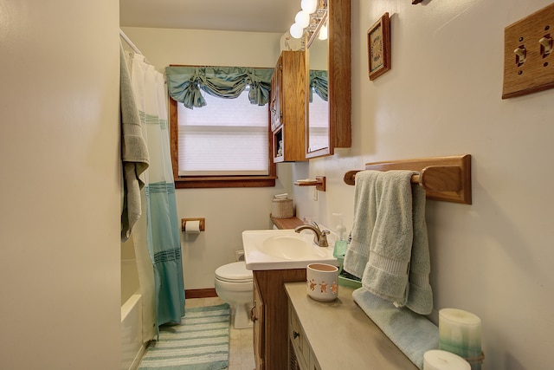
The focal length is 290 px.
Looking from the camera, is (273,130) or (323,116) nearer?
(323,116)

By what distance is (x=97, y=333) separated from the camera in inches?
42.9

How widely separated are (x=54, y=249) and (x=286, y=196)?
204cm

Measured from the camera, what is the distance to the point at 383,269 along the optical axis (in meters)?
0.76

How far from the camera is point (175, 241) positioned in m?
2.30

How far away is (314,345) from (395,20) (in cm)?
104

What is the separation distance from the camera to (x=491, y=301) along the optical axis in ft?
2.06

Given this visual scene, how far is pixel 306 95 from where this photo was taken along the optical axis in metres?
1.77

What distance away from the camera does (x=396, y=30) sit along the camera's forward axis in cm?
98

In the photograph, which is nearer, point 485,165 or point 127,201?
point 485,165

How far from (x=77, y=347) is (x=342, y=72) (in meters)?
1.46

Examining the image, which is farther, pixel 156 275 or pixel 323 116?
pixel 156 275

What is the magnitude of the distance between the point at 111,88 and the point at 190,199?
1.72 m

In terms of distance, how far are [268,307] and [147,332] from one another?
1.32 metres

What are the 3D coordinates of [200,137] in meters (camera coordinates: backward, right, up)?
(-2.87, -0.76, 0.47)

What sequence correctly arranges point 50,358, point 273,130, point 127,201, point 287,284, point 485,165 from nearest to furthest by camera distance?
point 485,165
point 50,358
point 287,284
point 127,201
point 273,130

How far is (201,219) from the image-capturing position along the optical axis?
286cm

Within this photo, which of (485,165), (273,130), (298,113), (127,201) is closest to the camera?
(485,165)

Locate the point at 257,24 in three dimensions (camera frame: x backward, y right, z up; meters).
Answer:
(-2.76, -0.18, 1.52)

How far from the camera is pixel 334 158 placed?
163cm

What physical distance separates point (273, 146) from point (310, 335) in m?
2.23

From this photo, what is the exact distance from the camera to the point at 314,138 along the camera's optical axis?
5.52ft

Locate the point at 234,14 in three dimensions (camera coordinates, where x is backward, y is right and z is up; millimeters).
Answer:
(-2574, -379, 1509)
